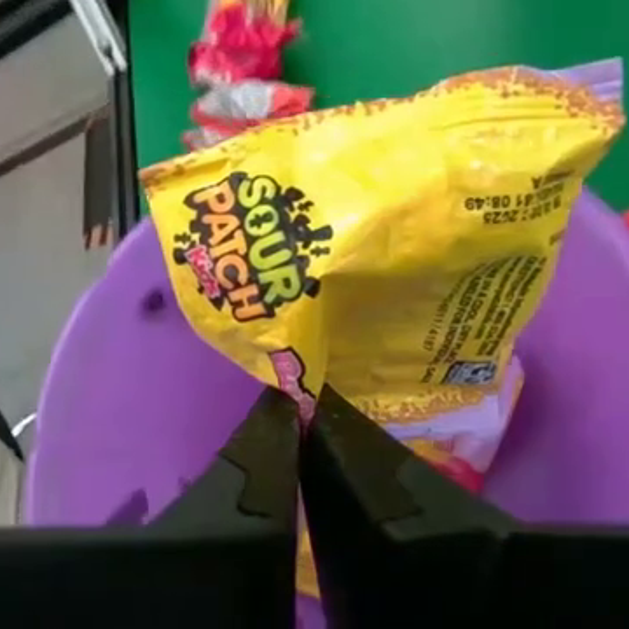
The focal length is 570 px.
Query: The yellow candy packet seen at (360, 226) less wide than 3 centimetres? Write 1 for yes and 0 for no.
Result: 0
